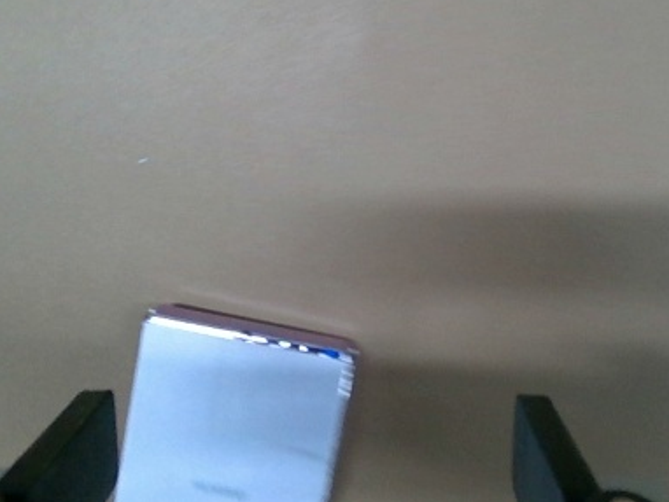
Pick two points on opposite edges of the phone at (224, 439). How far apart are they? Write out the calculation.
Real span ≈ 7.3 cm
Edges: (128, 419), (334, 462)
Span in pixels = √((334 - 128)² + (462 - 419)²) = 210 px
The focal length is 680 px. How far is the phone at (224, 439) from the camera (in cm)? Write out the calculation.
Distance = focal length · real span / span in pixels = 680 · 7.3 / 210 = 23.6 cm
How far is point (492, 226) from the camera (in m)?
0.24
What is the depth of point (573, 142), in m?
0.23
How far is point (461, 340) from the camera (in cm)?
24.1
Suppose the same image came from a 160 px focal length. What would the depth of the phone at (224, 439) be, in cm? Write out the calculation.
Distance = focal length · real span / span in pixels = 160 · 7.3 / 210 = 5.6 cm
